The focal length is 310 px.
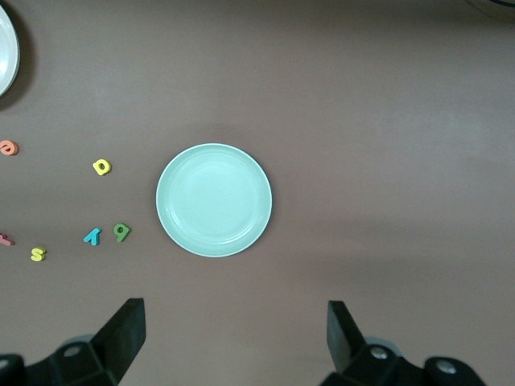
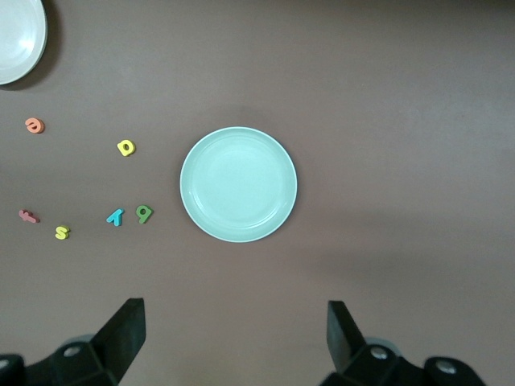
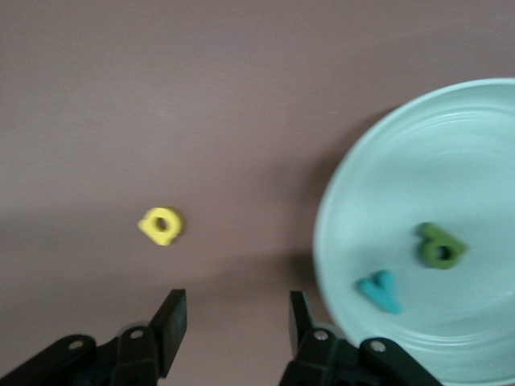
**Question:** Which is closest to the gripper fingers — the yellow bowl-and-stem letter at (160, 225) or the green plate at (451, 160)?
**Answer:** yellow bowl-and-stem letter

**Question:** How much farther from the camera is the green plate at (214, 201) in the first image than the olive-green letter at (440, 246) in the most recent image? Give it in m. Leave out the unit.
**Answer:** 0.343

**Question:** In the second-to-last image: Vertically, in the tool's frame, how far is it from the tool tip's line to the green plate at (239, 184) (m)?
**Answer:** 0.032 up

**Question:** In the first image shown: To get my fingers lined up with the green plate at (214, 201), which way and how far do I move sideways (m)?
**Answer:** 0.066 to the left

